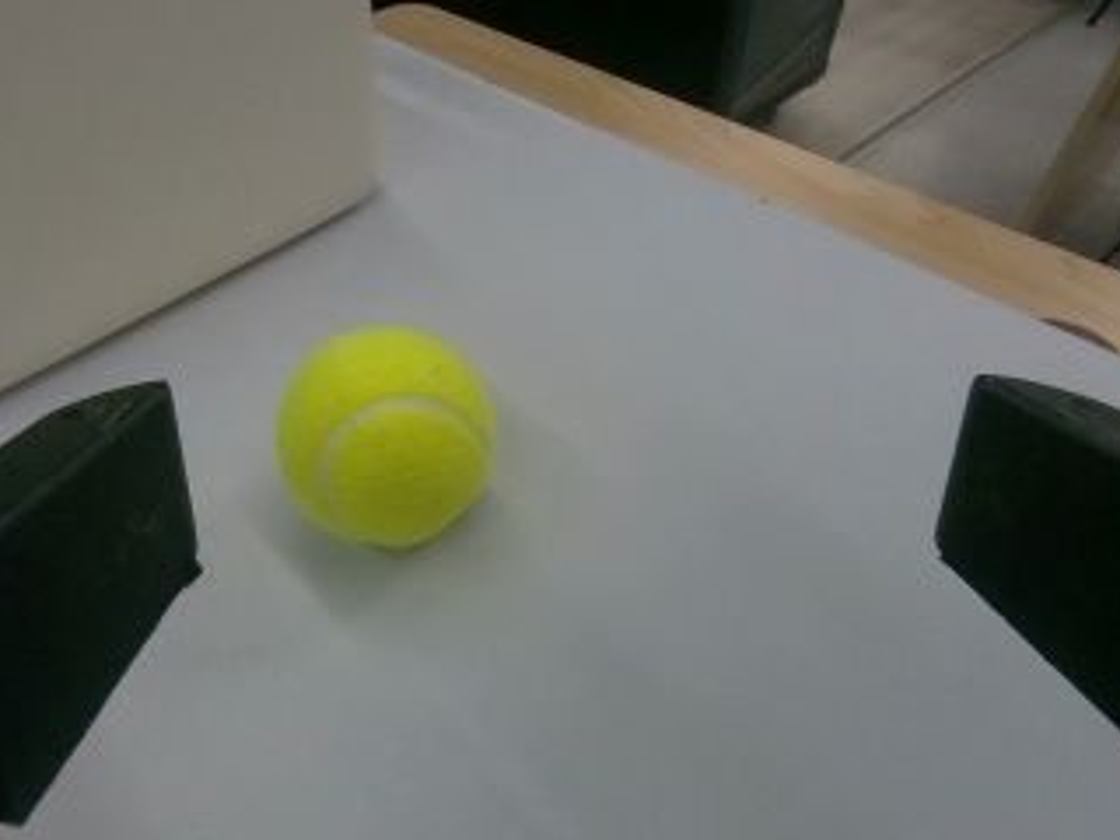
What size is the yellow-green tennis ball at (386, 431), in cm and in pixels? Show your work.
True span ≈ 6.3 cm
Edges: (386, 327), (386, 544)
Span in the image = 544 - 327 = 217 px
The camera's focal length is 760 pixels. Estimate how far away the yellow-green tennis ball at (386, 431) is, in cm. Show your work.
Distance = focal length * true span / span in the image = 760 * 6.3 / 217 = 22.1 cm
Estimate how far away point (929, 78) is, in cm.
215.6
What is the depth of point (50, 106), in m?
0.245
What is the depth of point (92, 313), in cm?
29.6
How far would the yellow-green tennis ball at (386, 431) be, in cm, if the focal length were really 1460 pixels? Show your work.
Distance = focal length * true span / span in the image = 1460 * 6.3 / 217 = 42.4 cm
